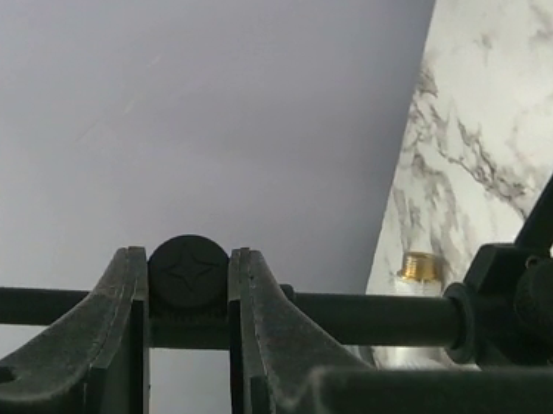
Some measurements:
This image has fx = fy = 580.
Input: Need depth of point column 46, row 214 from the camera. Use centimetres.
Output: It's about 50.5 centimetres away.
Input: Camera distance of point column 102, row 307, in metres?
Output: 0.100 metres or so.
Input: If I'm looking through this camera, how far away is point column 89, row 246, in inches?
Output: Point column 89, row 246 sits about 20.8 inches away.
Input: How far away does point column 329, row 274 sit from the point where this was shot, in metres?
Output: About 0.567 metres.
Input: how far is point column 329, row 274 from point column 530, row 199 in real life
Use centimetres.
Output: Looks like 31.2 centimetres.
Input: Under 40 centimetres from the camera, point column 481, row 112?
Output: yes
